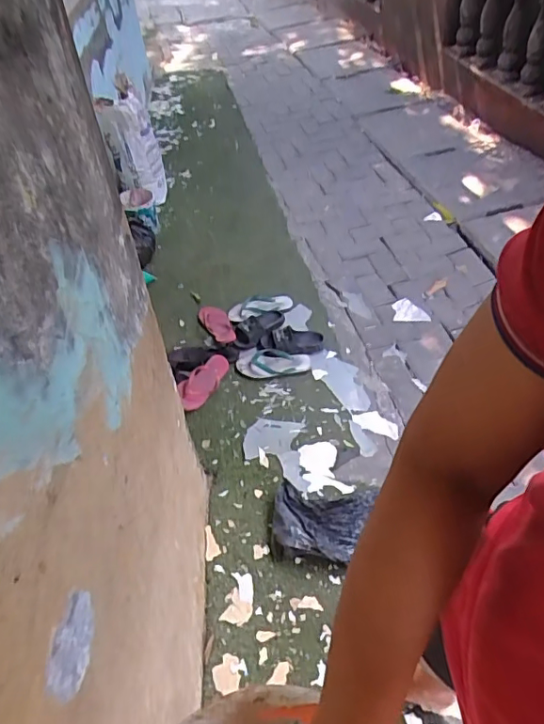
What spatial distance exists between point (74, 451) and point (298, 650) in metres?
0.90

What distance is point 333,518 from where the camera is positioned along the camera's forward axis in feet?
4.58

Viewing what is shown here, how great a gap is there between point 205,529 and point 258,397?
49.0 cm

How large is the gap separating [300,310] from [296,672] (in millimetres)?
1241

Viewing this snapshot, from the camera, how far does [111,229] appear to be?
0.81 meters

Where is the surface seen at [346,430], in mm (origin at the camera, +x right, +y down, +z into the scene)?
(235, 214, 1647)

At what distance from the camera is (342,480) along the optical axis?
60.06 inches

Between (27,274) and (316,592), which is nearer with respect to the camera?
(27,274)

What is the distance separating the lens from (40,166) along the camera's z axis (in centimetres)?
57.0

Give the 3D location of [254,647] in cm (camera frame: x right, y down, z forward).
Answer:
(-4.1, 66.7, 122.4)

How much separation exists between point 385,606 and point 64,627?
1.111ft

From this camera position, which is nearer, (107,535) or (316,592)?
(107,535)

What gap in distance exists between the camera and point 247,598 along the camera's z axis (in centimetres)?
130.2

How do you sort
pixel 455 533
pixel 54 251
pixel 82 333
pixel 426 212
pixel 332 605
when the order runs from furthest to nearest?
pixel 426 212 > pixel 332 605 > pixel 82 333 > pixel 54 251 > pixel 455 533

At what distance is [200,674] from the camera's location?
116.5cm

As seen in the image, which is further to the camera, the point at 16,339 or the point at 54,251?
the point at 54,251

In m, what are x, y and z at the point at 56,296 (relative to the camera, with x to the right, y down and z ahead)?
(-0.234, -0.071, 0.571)

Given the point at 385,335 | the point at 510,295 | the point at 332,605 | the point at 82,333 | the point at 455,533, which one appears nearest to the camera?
the point at 510,295

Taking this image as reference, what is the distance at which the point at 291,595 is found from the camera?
1.30 metres

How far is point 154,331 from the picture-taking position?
3.391ft

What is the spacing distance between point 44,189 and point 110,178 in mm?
254

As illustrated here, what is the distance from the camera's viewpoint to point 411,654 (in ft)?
1.18

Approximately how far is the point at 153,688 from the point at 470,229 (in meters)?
2.27
